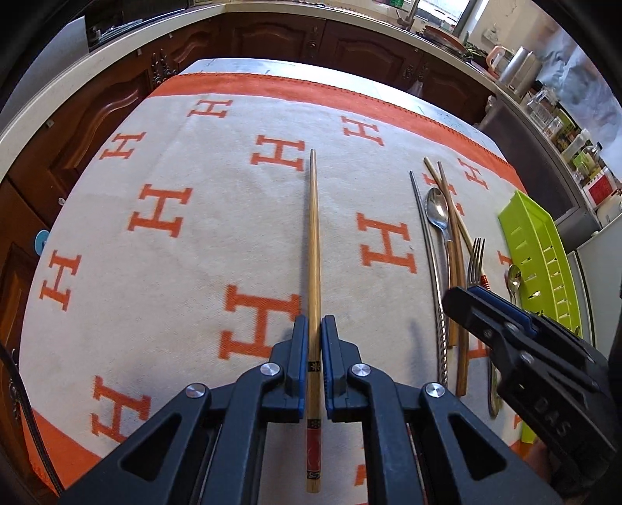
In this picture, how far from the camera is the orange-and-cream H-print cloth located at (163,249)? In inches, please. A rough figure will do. 5in
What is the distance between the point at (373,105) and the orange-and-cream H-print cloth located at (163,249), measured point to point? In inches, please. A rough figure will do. 12in
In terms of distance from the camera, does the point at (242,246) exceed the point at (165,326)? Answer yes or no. Yes
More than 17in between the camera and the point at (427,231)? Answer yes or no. No
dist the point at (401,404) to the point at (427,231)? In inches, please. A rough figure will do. 6in
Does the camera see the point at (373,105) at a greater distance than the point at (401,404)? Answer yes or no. Yes
